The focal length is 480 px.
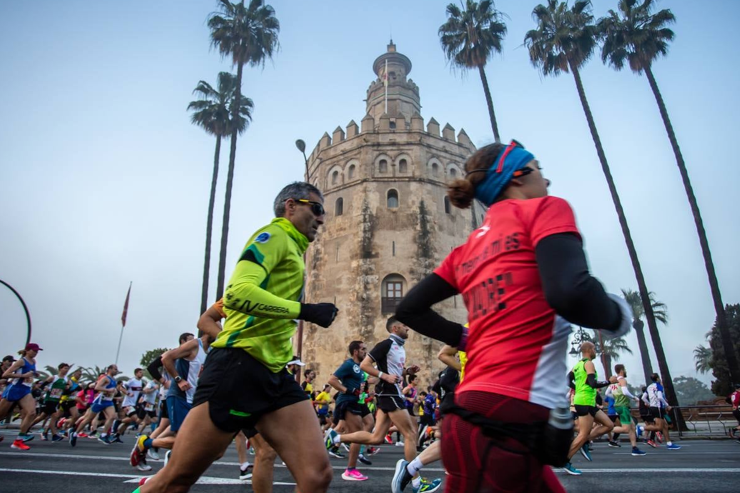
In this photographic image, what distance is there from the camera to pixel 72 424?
37.7ft

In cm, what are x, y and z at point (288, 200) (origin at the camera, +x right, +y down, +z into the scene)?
(-52, -29, 307)

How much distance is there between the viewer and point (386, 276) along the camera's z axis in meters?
31.3

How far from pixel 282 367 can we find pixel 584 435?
6.31m

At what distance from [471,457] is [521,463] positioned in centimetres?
13

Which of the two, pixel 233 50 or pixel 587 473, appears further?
pixel 233 50

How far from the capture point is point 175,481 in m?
2.29

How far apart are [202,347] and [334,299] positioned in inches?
960

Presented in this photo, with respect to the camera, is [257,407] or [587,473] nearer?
[257,407]

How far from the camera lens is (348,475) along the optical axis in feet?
21.2

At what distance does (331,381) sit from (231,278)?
6001 millimetres

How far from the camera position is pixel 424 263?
102 feet

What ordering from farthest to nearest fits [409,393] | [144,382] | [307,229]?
[144,382], [409,393], [307,229]

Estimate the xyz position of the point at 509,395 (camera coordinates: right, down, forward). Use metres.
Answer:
(0.39, 0.42, 1.32)

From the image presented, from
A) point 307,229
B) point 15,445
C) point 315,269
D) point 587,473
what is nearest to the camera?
point 307,229

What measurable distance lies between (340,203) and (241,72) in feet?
36.9

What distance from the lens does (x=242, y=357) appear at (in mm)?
2594

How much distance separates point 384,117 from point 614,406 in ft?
93.3

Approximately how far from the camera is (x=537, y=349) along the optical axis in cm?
139

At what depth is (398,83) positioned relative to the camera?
43.4 metres

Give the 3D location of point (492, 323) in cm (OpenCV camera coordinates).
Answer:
(39, 24, 149)

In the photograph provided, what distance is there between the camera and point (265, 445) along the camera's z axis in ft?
11.5

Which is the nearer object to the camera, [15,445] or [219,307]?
[219,307]
